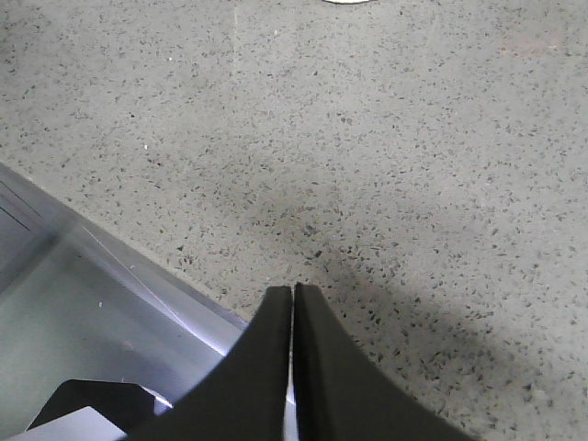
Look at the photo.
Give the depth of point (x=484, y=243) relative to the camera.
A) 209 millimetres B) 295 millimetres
A) 209 millimetres
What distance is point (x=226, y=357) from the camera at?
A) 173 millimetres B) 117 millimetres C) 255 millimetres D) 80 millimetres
D) 80 millimetres
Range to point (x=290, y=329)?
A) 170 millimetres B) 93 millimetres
B) 93 millimetres
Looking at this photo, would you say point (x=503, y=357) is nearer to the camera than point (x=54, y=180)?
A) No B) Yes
B) Yes
